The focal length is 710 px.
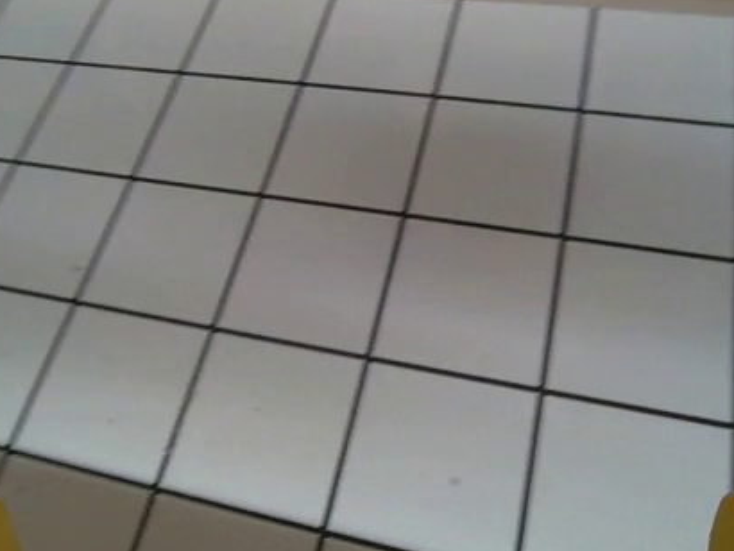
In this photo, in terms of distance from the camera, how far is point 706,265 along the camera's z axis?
416 mm

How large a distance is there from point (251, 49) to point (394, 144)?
0.151 m

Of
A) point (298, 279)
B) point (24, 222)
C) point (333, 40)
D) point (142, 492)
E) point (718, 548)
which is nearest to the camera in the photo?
point (718, 548)

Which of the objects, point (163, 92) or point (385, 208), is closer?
point (385, 208)

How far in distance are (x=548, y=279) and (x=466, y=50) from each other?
0.636 ft

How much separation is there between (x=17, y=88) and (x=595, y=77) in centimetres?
44.6

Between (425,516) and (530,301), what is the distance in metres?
0.138

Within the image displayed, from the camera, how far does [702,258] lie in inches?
16.47

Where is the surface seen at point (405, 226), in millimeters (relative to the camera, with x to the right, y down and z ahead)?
(24, -31, 454)

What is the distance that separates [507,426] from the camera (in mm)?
387

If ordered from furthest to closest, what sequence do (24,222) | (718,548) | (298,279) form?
(24,222) → (298,279) → (718,548)

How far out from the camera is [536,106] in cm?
48.6

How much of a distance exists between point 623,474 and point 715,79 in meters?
0.277

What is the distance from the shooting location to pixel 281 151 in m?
0.495

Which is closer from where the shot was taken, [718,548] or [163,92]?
[718,548]

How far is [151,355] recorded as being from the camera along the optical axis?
43.3 centimetres

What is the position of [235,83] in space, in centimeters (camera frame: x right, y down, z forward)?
(-10.0, -14.5, 53.1)

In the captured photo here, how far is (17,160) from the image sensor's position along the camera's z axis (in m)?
0.524

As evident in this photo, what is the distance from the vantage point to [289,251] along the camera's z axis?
456mm

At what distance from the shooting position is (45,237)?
1.595ft

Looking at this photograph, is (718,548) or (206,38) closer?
(718,548)

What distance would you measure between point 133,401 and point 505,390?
0.720 feet

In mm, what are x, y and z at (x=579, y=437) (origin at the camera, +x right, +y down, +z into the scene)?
(113, 86, 379)
